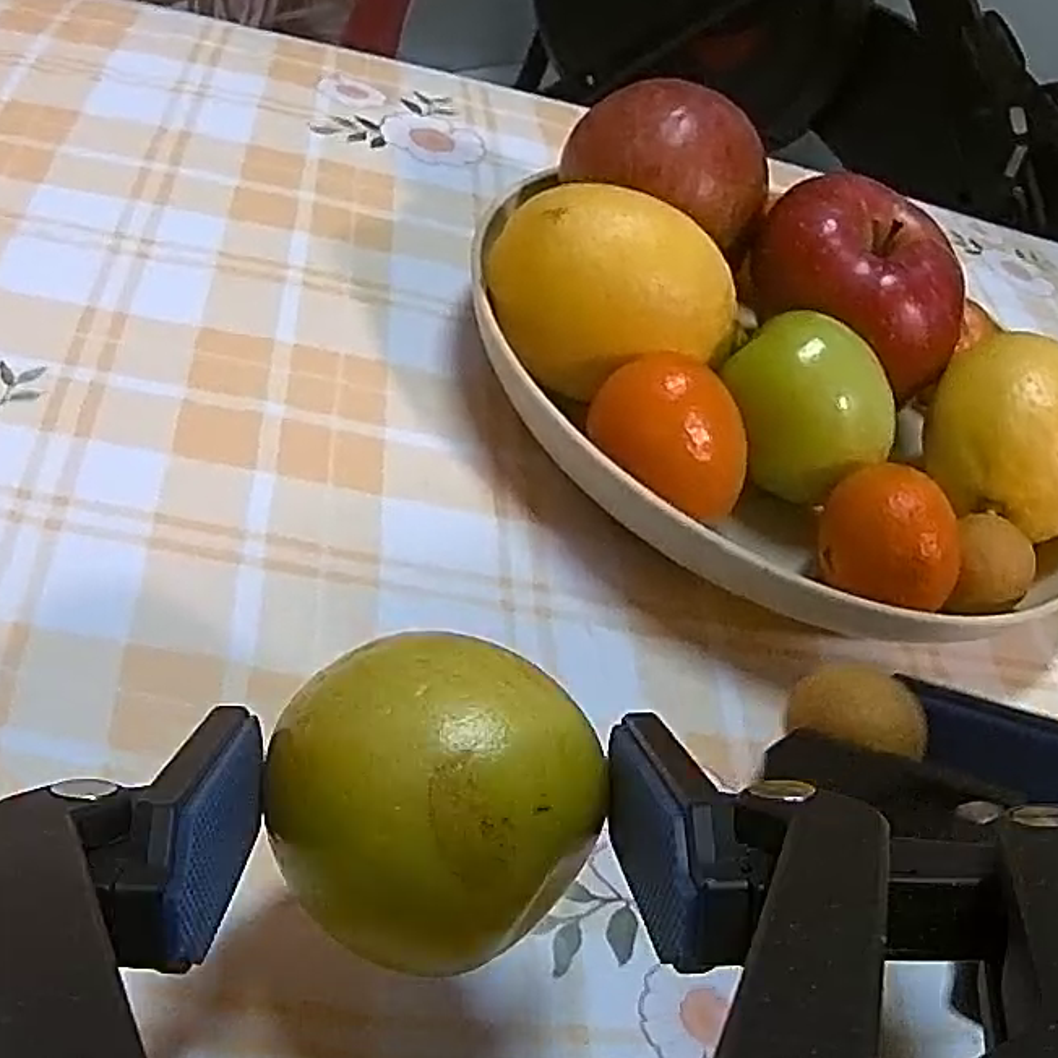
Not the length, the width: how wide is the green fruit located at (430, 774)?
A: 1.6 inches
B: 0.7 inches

A

